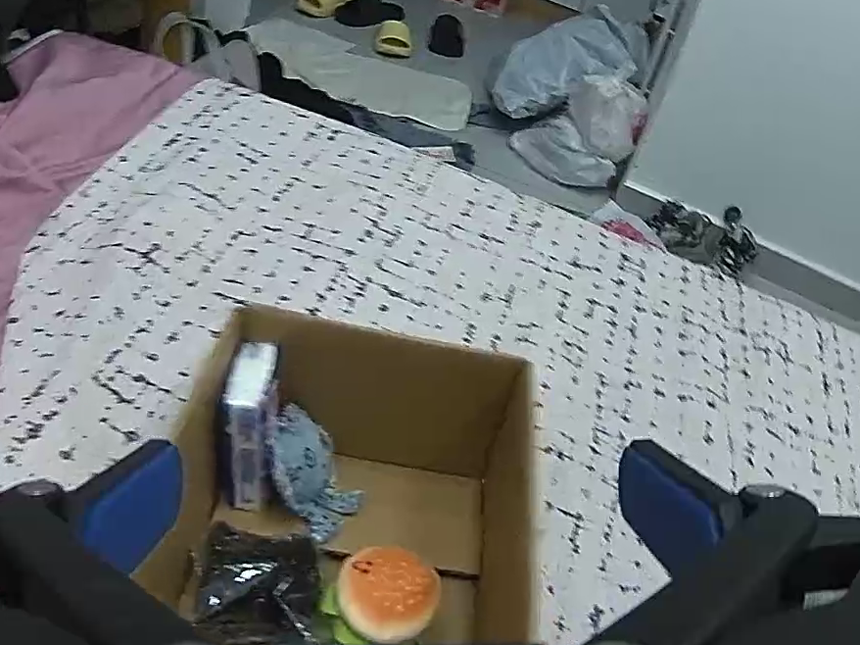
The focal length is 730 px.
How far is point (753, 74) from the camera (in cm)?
133.7
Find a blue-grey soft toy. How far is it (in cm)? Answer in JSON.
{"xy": [307, 470], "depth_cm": 34.4}
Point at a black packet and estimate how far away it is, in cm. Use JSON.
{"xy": [258, 577], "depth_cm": 29.1}
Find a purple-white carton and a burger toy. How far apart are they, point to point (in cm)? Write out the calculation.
Purple-white carton: pixel (250, 425), depth ≈ 32.2 cm
Burger toy: pixel (390, 594), depth ≈ 29.8 cm
Gap in the image plane ≈ 9.6 cm
Depth gap = 32.2 − 29.8 = 2.4 cm
Total distance = √(gap in the image plane² + depth gap²) = √(9.6² + 2.4²) = 9.9 cm
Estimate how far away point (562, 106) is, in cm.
167.8
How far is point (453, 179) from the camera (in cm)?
67.0
